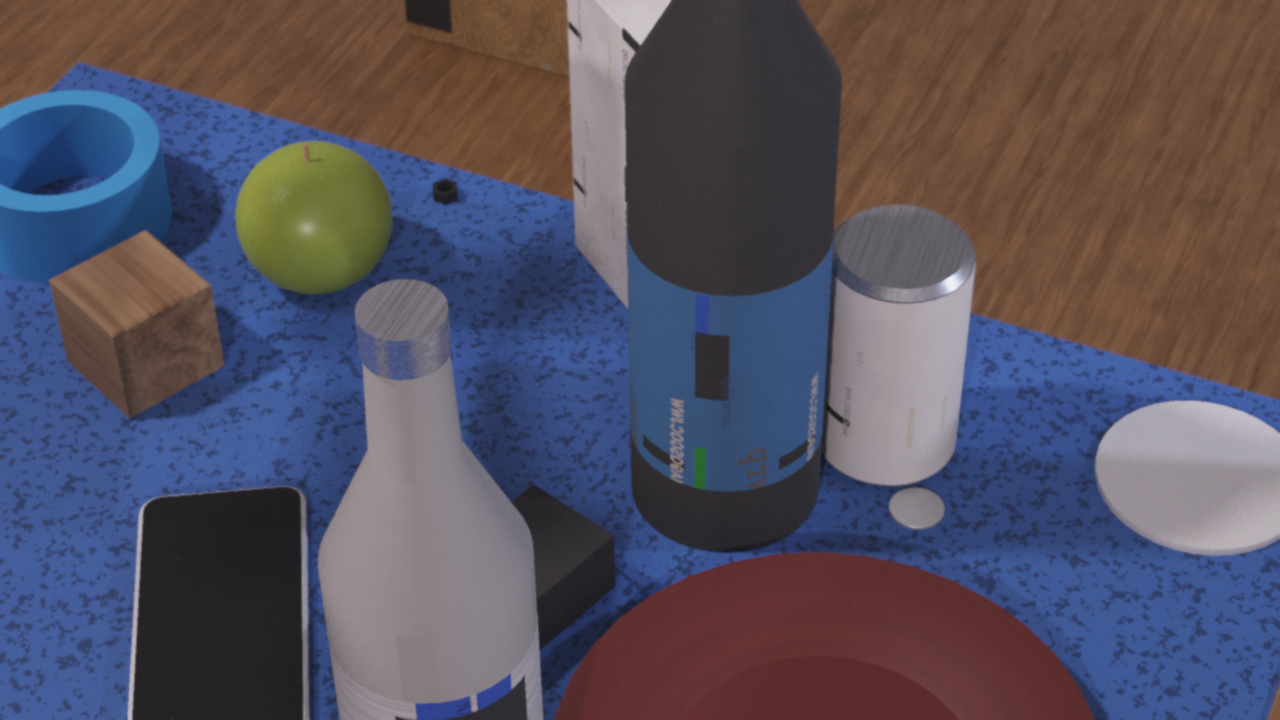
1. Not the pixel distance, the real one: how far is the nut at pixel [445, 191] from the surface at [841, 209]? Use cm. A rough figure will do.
Around 131 centimetres.
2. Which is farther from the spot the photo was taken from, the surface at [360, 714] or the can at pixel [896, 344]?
the can at pixel [896, 344]
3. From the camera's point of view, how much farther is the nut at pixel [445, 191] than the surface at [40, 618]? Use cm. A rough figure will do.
22 centimetres more distance.
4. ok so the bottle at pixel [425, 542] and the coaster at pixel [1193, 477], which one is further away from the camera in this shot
Farther: the coaster
